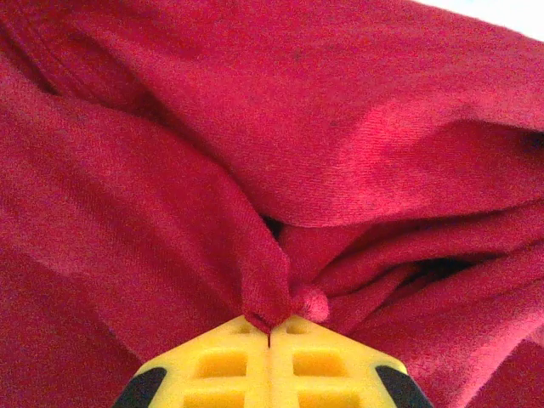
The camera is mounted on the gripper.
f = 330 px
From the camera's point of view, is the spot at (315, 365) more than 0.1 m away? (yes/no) no
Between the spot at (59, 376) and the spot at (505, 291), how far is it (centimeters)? 15.4 cm
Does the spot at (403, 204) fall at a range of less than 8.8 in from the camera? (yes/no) yes
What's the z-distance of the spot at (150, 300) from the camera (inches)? 4.5 in
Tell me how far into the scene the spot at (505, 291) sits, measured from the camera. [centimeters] 9.9 cm
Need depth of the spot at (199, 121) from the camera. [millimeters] 103 mm
